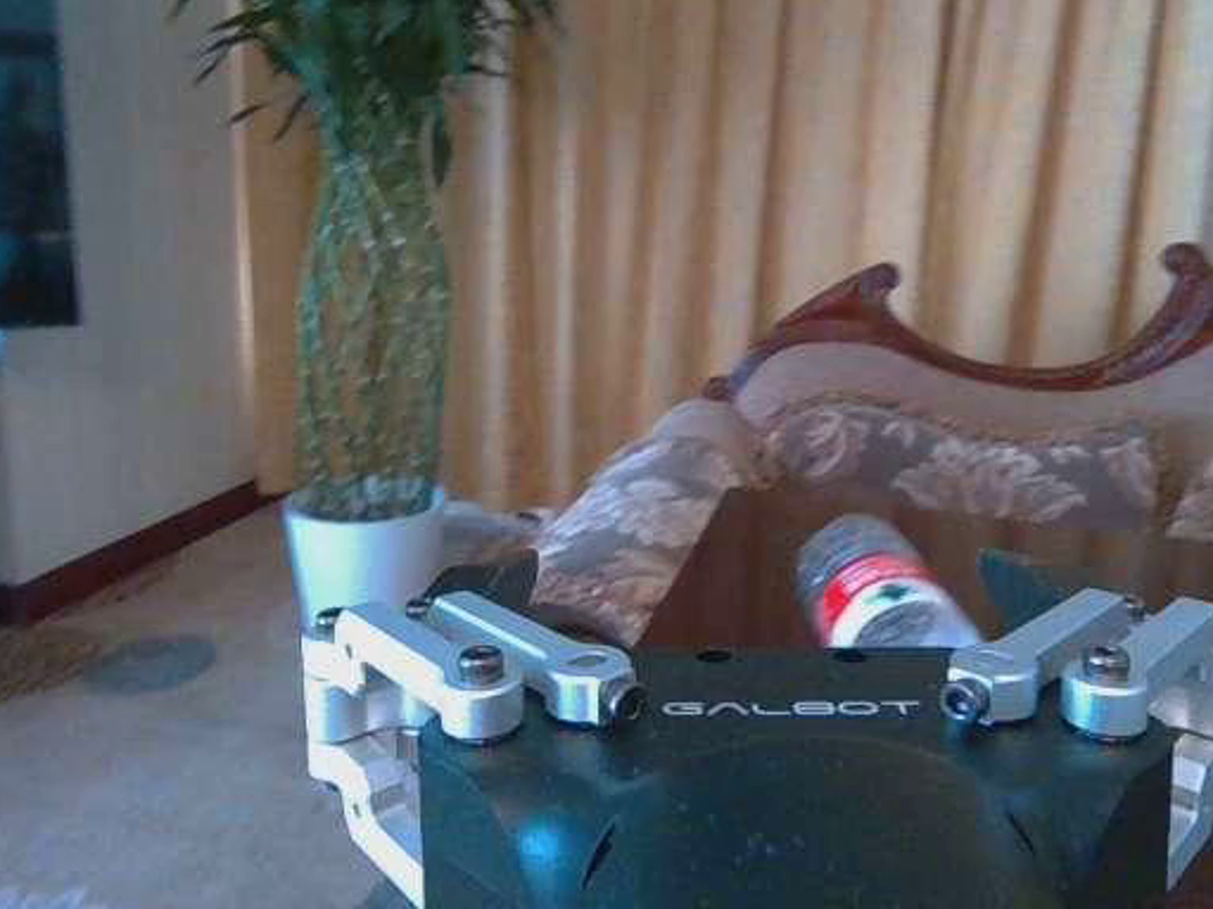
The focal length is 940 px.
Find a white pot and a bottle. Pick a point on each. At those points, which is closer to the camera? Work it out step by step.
White pot: at (347, 563), depth: about 188.3 cm
Bottle: at (865, 587), depth: about 44.6 cm
Depths: 44.6 < 188.3
Answer: bottle
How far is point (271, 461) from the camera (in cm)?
277.3
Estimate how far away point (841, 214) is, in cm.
239.3
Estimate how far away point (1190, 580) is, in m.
0.609
